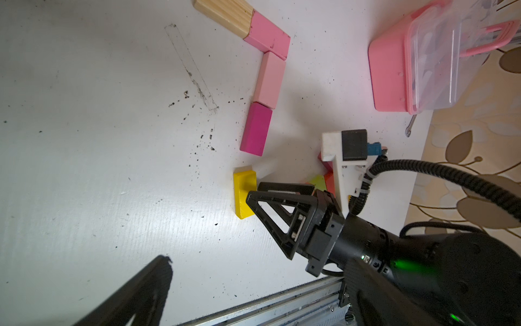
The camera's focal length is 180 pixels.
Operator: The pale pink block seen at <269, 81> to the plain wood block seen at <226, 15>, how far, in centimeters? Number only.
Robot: 8
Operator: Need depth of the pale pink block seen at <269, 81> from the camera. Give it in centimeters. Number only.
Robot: 23
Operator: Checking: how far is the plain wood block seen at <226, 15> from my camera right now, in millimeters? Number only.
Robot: 192
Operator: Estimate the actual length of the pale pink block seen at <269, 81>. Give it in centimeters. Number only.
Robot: 6
